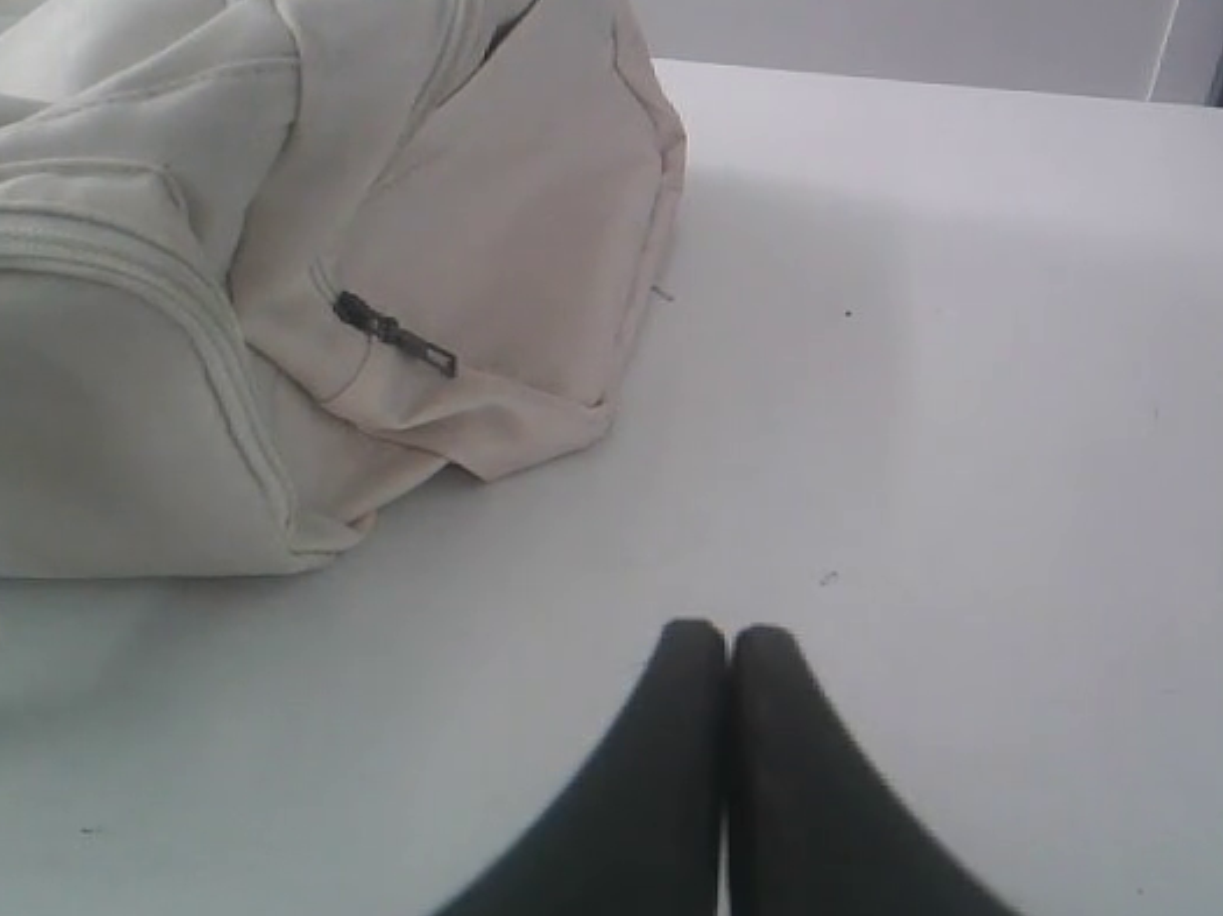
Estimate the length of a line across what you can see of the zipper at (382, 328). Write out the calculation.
Actual span ≈ 4.2 cm
Opposite edges: (337, 301), (457, 373)
Span in the image = √((457 - 337)² + (373 - 301)²) = 140 px
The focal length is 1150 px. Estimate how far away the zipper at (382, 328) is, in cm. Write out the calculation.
Depth = focal length × actual span / span in the image = 1150 × 4.2 / 140 = 34.5 cm
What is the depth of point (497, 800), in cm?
28.8
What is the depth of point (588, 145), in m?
0.458
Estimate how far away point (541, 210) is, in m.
0.422
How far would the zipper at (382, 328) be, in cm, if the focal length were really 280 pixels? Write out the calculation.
Depth = focal length × actual span / span in the image = 280 × 4.2 / 140 = 8.4 cm
